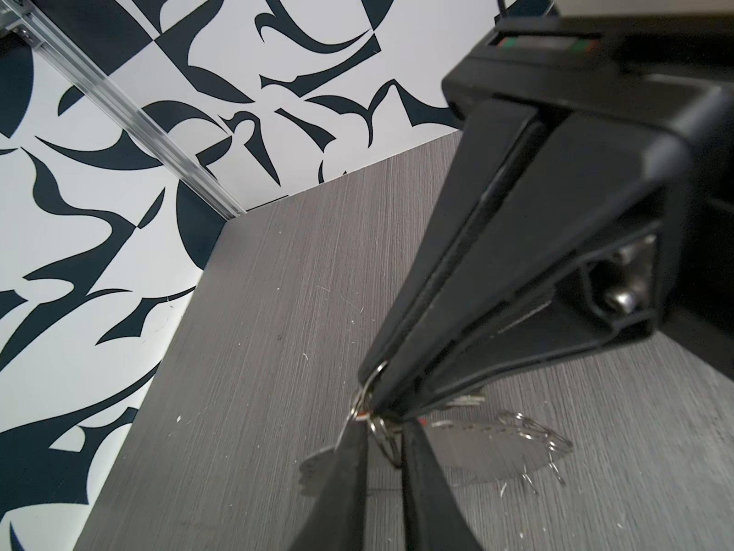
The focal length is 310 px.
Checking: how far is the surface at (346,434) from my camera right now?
85 millimeters
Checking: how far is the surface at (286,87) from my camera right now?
549 millimeters
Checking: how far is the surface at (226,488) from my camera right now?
347 millimeters
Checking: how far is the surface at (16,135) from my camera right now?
466 millimeters
